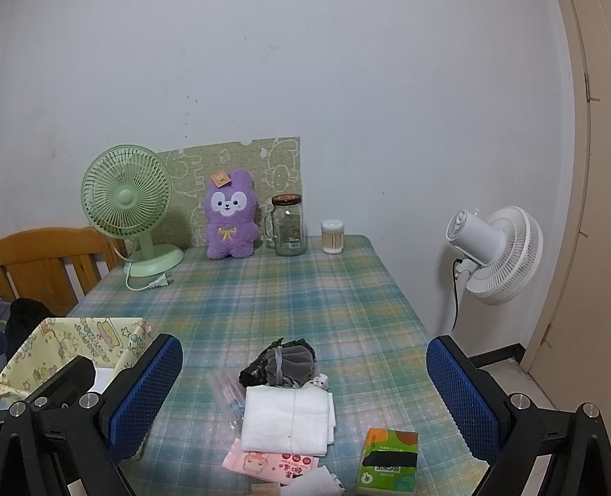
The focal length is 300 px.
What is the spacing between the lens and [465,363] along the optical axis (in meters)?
0.083

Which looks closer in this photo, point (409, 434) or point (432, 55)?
point (409, 434)

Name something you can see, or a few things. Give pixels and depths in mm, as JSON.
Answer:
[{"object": "white floor fan", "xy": [493, 254], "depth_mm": 667}, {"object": "pink packet", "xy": [271, 465], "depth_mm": 231}, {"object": "green tissue pack", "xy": [388, 462], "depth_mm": 211}, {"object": "folded white cloth", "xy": [287, 419], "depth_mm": 252}]

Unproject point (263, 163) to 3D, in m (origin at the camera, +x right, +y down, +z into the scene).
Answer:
(-0.109, -0.223, 0.750)

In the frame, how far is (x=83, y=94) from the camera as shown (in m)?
0.605

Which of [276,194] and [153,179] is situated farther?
[276,194]

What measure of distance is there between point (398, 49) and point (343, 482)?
909mm

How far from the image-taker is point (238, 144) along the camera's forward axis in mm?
725

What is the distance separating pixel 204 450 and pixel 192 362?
15.3 centimetres

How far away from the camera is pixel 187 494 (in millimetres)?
198

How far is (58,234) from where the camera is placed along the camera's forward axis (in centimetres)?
72.3

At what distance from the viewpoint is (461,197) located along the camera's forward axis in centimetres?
81.7

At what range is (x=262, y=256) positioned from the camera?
2.384ft

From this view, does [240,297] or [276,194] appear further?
[276,194]

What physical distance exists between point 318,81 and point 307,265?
0.471 meters

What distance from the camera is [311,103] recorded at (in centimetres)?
69.8

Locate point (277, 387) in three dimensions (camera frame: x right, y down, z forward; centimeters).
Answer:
(-3.0, 15.3, 29.8)

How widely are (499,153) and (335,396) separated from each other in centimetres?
88.3
